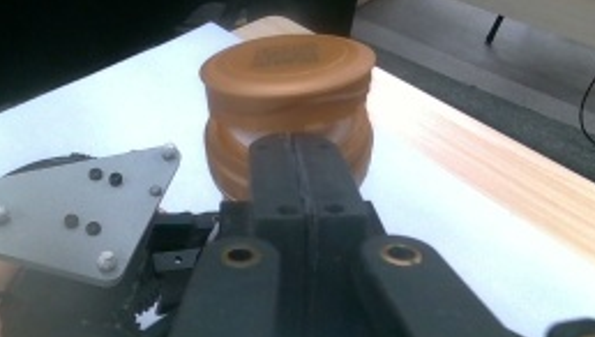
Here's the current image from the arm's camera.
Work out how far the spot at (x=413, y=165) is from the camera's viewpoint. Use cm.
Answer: 44.6 cm
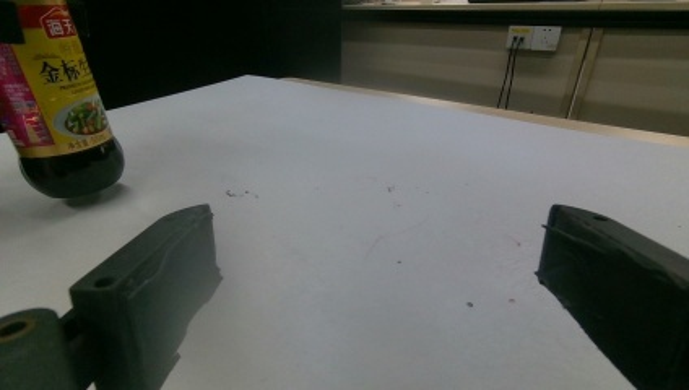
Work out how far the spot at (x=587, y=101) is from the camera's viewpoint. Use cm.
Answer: 129.2 cm
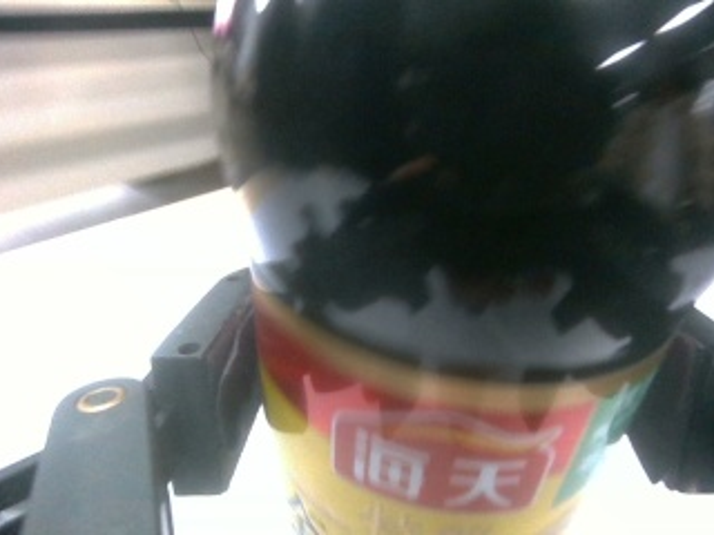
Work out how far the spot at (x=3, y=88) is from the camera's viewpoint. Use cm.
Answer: 113.9 cm
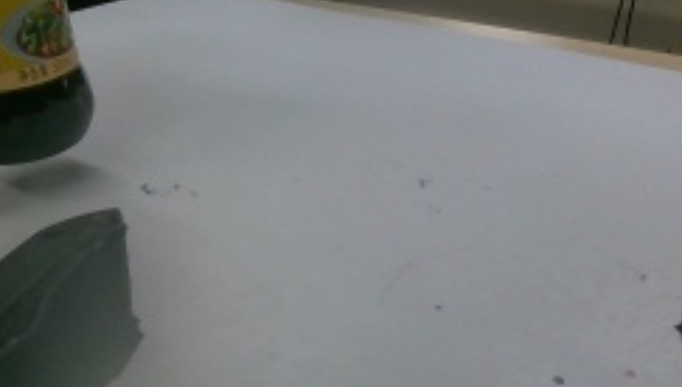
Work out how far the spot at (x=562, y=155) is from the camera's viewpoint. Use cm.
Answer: 31.3 cm
